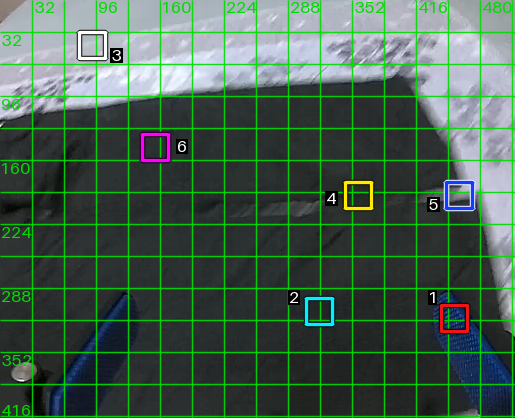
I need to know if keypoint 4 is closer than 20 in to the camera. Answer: yes
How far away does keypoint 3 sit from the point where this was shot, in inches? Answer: 26.6 in
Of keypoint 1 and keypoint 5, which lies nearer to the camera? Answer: keypoint 1
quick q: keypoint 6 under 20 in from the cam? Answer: yes
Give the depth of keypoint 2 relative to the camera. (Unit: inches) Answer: 11.3 in
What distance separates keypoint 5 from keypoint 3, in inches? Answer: 29.0 in
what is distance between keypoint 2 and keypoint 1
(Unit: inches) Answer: 7.8 in
